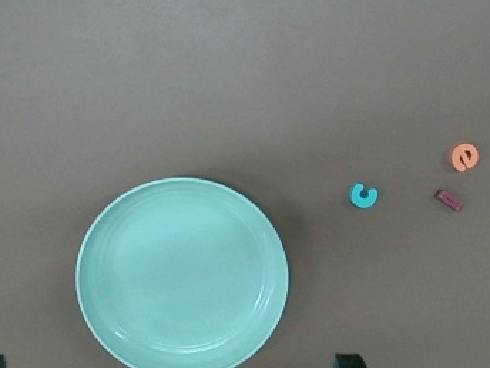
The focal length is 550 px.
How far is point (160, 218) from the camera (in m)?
0.526
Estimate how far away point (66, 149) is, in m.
0.521
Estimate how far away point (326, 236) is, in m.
0.534
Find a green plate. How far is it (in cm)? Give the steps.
Position in the image: (181, 273)
Endpoints: (77, 278), (287, 278)
Apparent size = 287 − 77 = 210 px
True size ≈ 19.5 cm
Distance = focal length × true size / apparent size = 550 × 19.5 / 210 = 51.1 cm
